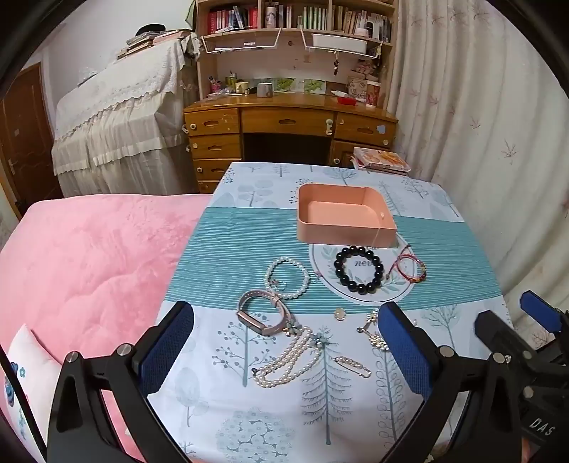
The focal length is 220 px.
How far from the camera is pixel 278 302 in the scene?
0.290 metres

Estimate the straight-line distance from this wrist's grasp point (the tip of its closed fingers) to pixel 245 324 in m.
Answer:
0.170

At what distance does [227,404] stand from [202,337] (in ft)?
0.326

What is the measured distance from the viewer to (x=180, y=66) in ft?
2.892

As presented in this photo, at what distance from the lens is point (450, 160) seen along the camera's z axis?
585mm

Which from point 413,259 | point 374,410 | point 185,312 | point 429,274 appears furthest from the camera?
point 413,259

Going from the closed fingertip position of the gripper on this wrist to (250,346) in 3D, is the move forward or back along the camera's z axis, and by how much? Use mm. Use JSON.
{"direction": "forward", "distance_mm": 132}

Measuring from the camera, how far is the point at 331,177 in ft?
1.809

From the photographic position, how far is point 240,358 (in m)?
0.250

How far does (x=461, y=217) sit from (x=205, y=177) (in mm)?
1370

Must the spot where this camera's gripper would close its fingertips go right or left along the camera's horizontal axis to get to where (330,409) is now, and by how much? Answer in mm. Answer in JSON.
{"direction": "right", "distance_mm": 57}

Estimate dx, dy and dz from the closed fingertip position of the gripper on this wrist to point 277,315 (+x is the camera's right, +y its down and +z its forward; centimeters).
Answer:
(-0.7, 6.8, 16.4)

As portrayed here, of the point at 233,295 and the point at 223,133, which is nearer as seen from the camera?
the point at 233,295

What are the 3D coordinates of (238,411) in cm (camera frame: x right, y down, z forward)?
(-5.4, 20.3, 20.0)

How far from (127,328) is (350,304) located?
0.472 meters

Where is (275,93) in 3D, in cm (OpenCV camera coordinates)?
(-5.3, -99.5, 122.6)

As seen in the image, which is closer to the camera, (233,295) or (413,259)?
(233,295)

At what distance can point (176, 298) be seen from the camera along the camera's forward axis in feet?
1.002

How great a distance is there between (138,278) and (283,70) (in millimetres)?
1550

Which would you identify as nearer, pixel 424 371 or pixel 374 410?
pixel 424 371

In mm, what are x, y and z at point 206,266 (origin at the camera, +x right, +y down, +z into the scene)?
(-130, 42, 351)

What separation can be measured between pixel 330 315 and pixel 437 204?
1.515 feet

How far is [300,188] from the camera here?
430 mm

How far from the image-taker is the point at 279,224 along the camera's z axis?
0.422m

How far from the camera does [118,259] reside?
1.659ft

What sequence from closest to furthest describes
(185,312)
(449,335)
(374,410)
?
(185,312) < (374,410) < (449,335)

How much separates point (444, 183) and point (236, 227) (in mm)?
761
